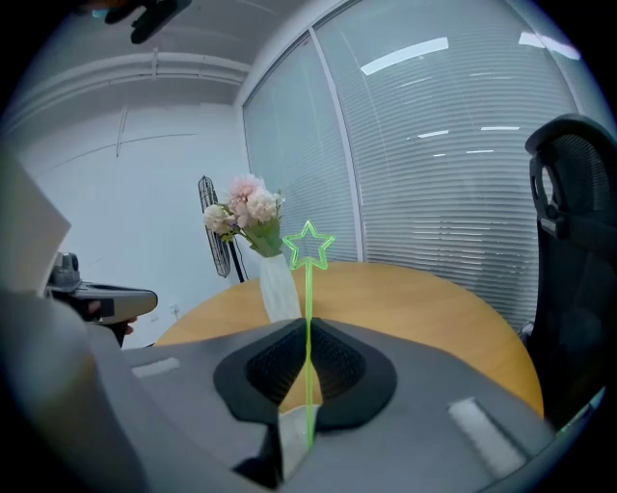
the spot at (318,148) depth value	76.1 cm
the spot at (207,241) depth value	130.0 cm
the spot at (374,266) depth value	65.2 cm
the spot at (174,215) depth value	108.9 cm
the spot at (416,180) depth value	48.2 cm
